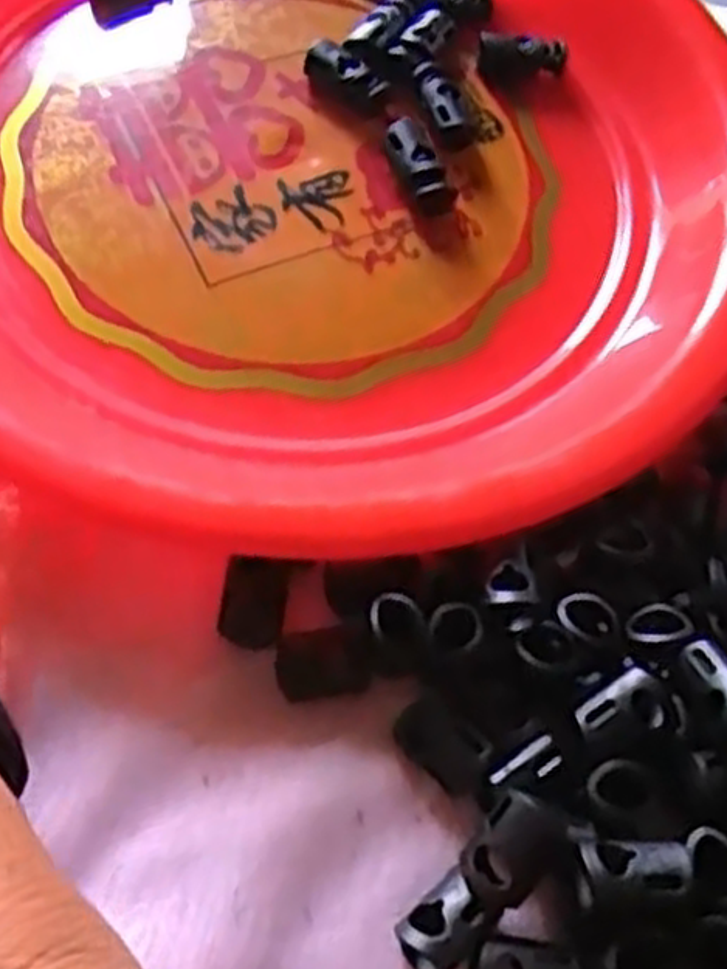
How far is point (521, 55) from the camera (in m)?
0.341
